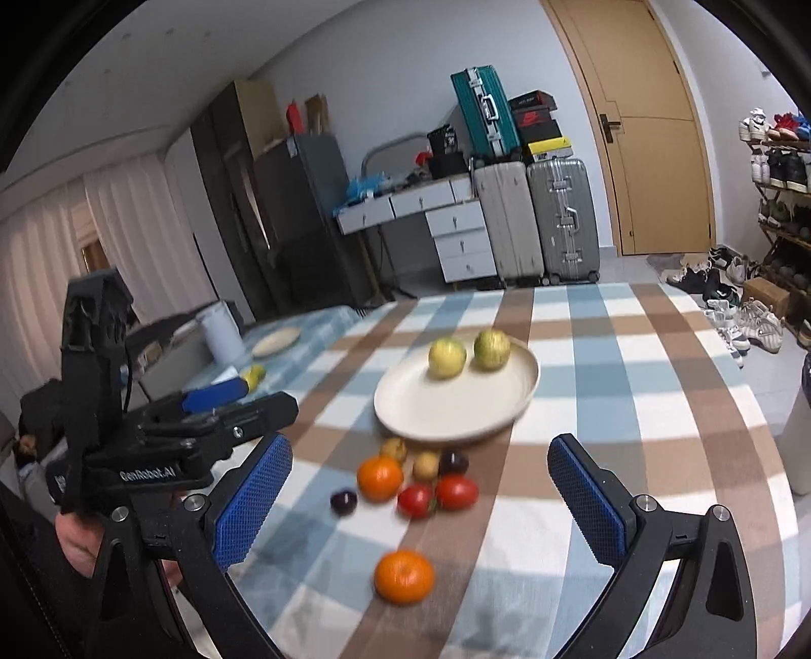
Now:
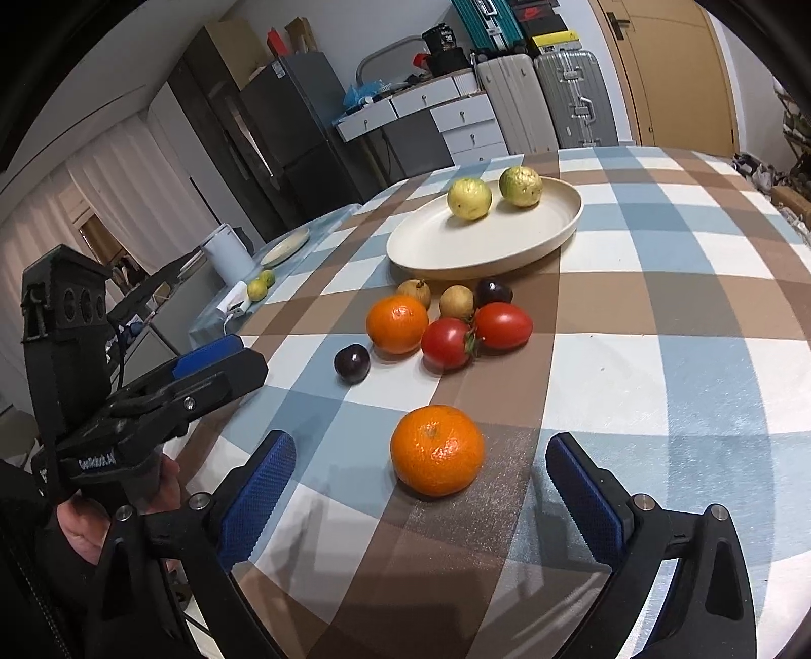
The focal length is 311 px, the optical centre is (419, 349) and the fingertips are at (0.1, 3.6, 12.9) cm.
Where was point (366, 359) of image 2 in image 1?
[354, 500]
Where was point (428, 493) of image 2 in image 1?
[396, 602]
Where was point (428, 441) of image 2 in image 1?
[398, 573]
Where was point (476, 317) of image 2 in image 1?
[438, 484]
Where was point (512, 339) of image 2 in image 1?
[462, 503]
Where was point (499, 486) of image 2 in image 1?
[444, 600]
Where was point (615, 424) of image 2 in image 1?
[527, 567]
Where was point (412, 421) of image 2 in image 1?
[388, 560]
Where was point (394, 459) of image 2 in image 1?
[374, 580]
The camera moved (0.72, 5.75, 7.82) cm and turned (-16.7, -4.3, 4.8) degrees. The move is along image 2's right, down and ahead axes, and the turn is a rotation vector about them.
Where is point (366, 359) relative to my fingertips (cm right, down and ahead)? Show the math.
Same point in image 1: (354, 500)
Lens distortion: too large to triangulate
Depth ≈ 22.0 cm
Right of the camera = (x - centre x) * depth / focal length = (366 - 419) * 22.0 / 311 = -3.7 cm
Down from the camera = (y - centre y) * depth / focal length = (359 - 349) * 22.0 / 311 = 0.7 cm
Offset = (right, down, depth) - fingertips = (-3.7, 0.7, 22.0) - (0.1, 3.6, 12.9) = (-3.8, -2.9, 9.1) cm
Between the fingers? no
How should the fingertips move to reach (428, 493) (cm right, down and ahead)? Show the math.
Same point in image 1: (396, 602)
Lens distortion: too large to triangulate
Depth ≈ 13.0 cm
Right of the camera ≈ 0.4 cm
Down from the camera ≈ 6.5 cm
Offset = (right, down, depth) - fingertips = (0.4, 6.5, 13.0) - (0.1, 3.6, 12.9) = (0.3, 2.9, 0.1) cm
Between the fingers? no
